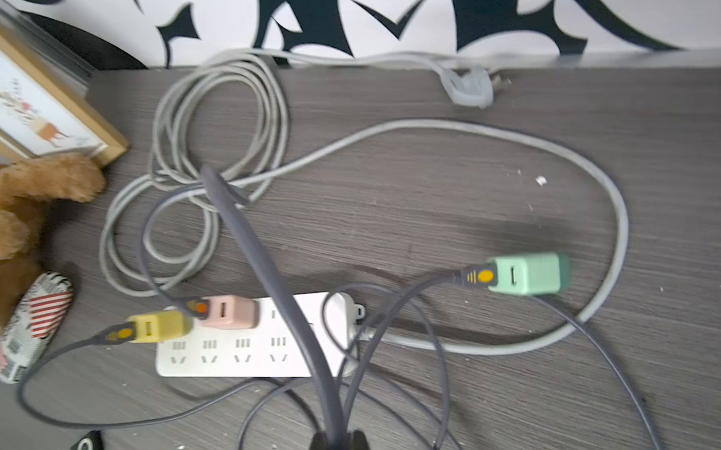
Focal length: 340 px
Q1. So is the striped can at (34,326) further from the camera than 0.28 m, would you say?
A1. yes

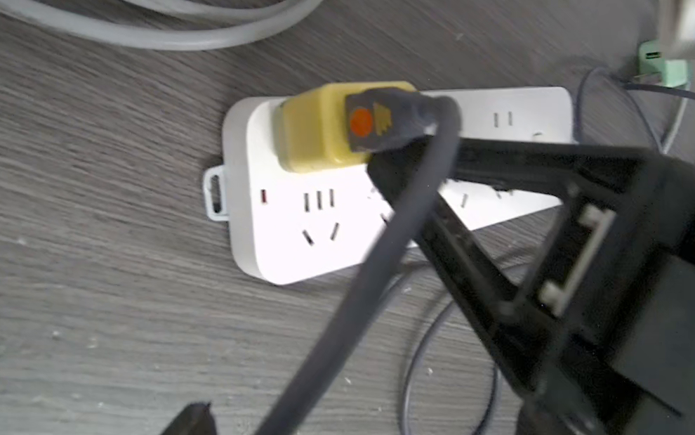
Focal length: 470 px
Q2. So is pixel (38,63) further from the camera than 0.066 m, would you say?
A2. yes

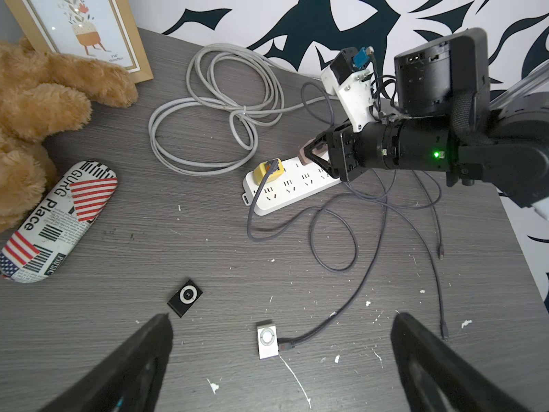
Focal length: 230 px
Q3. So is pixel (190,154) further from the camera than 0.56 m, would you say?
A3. no

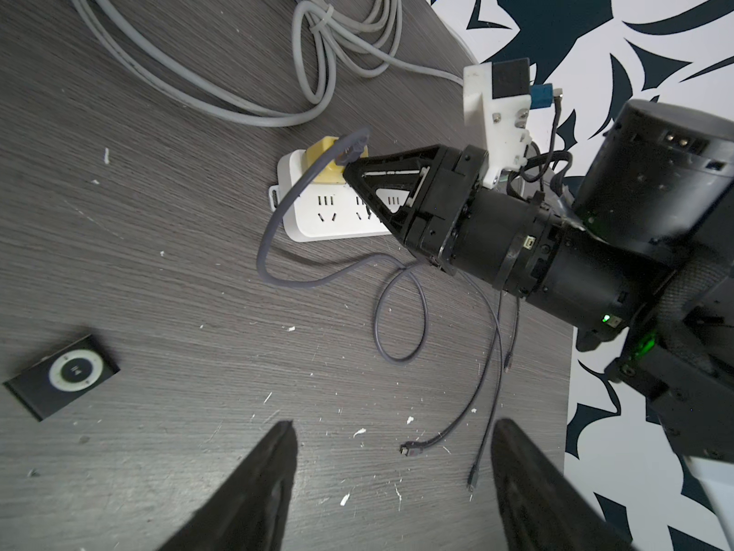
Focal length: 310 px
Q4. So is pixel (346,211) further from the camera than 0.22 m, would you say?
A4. yes

